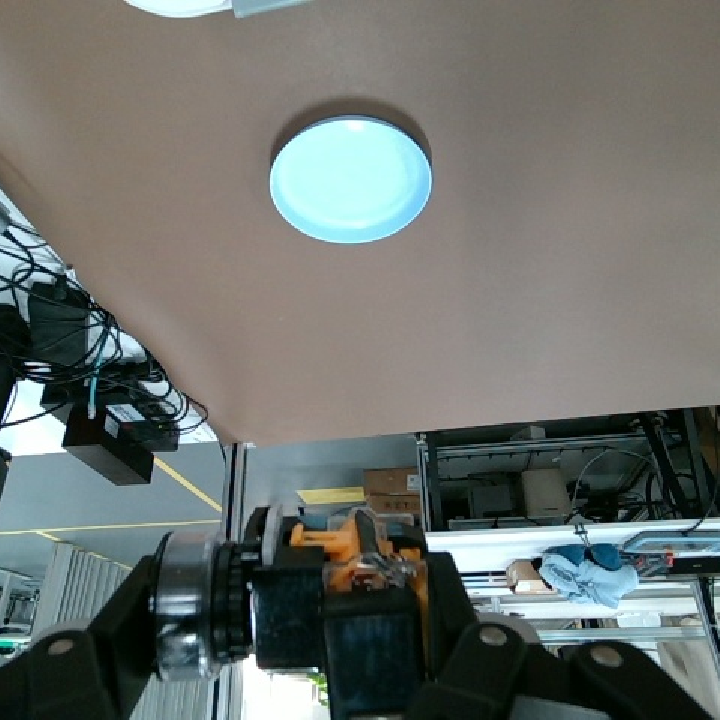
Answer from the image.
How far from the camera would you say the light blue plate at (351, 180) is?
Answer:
about 0.69m
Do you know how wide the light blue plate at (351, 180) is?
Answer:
about 0.19m
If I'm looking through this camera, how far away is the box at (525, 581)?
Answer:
about 2.25m
